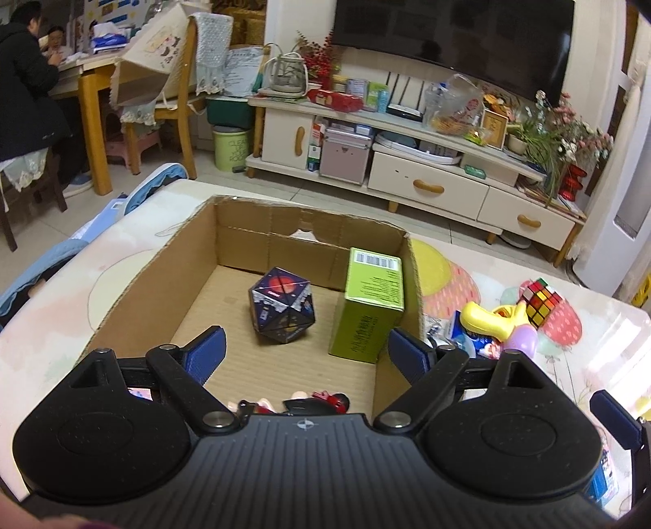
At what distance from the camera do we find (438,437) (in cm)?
5.1

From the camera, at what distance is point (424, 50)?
3.516ft

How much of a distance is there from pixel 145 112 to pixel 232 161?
0.546 metres

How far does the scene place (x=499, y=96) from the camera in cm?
108.7

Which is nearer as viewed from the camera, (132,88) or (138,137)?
(132,88)

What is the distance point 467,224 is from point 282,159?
0.939m

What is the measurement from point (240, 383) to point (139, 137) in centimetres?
170.4

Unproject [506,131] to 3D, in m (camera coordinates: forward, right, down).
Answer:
(1.082, 0.885, -0.591)

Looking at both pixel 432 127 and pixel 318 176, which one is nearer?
pixel 432 127

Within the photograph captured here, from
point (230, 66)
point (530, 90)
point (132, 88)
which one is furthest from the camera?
point (230, 66)

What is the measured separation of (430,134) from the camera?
43.24 inches

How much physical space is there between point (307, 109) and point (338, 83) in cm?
23.2

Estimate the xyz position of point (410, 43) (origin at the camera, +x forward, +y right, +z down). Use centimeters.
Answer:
(107.5, 45.3, -99.4)

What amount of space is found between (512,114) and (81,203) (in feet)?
6.982

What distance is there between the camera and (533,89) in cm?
95.4

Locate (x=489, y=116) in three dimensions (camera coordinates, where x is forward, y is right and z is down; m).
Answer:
(1.055, 0.775, -0.634)

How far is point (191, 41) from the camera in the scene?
3.378ft

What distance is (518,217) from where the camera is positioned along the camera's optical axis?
43.02 inches

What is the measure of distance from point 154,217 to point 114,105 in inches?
51.68

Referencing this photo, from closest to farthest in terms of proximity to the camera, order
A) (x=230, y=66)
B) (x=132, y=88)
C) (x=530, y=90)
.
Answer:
(x=530, y=90), (x=132, y=88), (x=230, y=66)

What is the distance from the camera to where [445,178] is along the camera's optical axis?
1.140m

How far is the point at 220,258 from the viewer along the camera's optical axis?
346 millimetres
